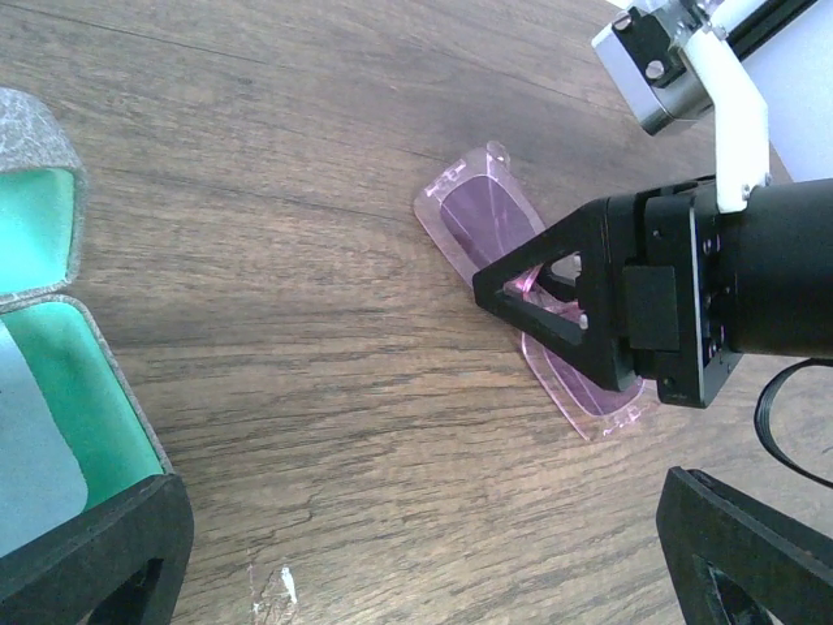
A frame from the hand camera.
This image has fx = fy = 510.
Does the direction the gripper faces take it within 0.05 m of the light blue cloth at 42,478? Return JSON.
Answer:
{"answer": false}
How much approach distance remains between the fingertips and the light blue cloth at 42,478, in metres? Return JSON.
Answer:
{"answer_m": 0.025}
